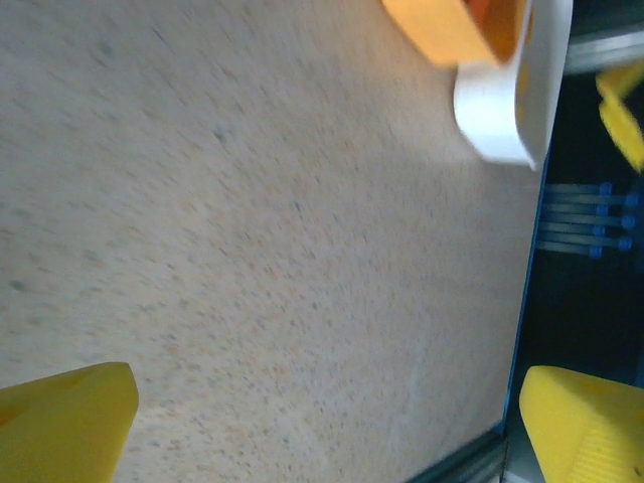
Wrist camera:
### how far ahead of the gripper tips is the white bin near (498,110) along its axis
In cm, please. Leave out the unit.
31.5

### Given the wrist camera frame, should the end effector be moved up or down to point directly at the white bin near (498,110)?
up

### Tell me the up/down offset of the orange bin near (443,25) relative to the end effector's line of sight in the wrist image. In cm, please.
up by 8.4

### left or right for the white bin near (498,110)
right

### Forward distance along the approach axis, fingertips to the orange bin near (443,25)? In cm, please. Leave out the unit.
26.9

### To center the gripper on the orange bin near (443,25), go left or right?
right

